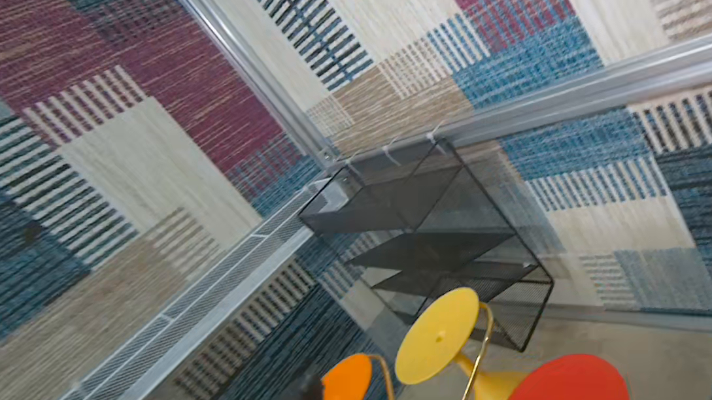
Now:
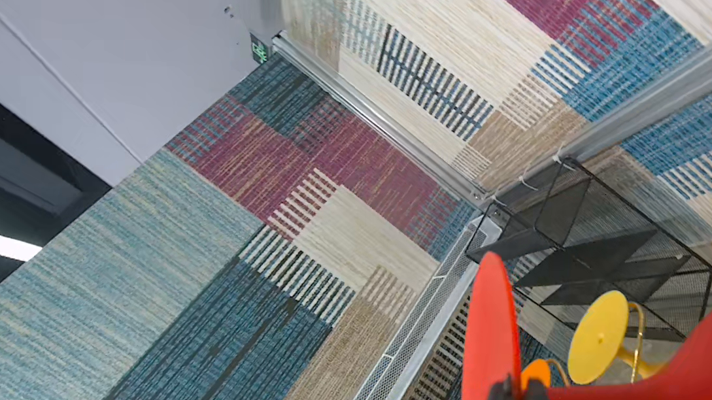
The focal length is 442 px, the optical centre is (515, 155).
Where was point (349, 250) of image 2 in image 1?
[143, 178]
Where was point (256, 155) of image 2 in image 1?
[26, 22]
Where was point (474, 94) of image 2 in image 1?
[354, 40]
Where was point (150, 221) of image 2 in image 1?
out of view
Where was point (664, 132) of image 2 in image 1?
[544, 139]
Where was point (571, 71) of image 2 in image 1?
[469, 49]
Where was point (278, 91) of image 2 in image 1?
out of view
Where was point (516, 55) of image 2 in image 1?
[415, 12]
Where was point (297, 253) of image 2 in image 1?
[61, 166]
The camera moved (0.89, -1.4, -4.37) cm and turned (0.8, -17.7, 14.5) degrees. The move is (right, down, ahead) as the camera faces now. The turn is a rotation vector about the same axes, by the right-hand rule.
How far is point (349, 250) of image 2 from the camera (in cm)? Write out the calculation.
Same point in image 1: (143, 178)
Lens distortion: small
With the camera's turn undone = (143, 178) rotated by (-0.8, 17.7, -14.5) degrees = (346, 241)
Shift in y = 241 - 250 = -9 px, too small to triangulate
Depth by eye ~ 88.2 cm
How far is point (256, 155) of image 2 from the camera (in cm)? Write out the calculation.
Same point in image 1: (26, 22)
Lens distortion: small, but non-square pixels can throw off triangulation
Depth by eye ~ 86.3 cm
